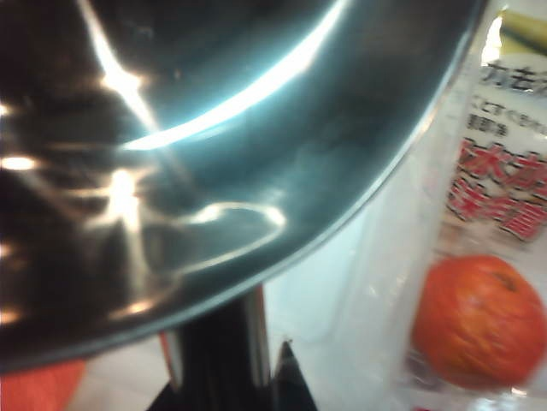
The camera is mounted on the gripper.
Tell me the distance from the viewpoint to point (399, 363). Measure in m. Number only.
0.233

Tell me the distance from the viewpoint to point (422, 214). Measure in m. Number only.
0.245

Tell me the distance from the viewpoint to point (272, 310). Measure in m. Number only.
0.262

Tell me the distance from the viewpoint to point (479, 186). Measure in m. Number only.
0.233

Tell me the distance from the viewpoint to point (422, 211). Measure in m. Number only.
0.245

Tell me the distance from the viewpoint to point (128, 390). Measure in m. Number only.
0.252

